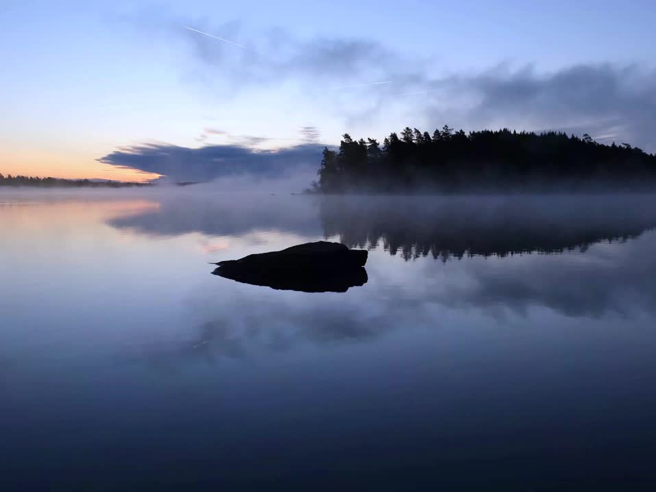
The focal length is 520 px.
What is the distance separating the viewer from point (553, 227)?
174 feet

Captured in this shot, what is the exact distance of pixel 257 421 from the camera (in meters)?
9.54

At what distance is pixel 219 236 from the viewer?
46.2 m

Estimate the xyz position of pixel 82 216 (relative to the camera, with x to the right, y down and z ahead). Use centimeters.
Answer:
(-3523, -426, 7615)

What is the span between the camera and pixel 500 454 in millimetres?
8124

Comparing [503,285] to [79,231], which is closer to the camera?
[503,285]

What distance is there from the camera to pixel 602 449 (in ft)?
26.8

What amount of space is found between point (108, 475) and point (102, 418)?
2131 mm

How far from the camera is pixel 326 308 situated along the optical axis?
18324 mm

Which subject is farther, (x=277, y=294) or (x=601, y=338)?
(x=277, y=294)

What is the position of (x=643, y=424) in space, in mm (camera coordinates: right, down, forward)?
(5538, 3126, 8976)

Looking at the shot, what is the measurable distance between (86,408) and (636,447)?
976cm

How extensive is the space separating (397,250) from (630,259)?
1421 centimetres

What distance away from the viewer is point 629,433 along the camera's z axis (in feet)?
28.3

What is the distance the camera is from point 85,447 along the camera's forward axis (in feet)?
28.4

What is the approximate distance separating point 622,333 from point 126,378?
520 inches

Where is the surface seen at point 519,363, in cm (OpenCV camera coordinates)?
(458, 280, 1231)

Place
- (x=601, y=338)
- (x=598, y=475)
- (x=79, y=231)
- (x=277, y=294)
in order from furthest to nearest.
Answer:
(x=79, y=231) > (x=277, y=294) > (x=601, y=338) > (x=598, y=475)

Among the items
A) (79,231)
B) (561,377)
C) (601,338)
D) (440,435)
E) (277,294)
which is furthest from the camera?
(79,231)

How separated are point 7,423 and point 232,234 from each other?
38606 mm

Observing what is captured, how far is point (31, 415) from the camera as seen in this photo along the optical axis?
9892 mm

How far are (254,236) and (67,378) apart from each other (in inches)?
1371
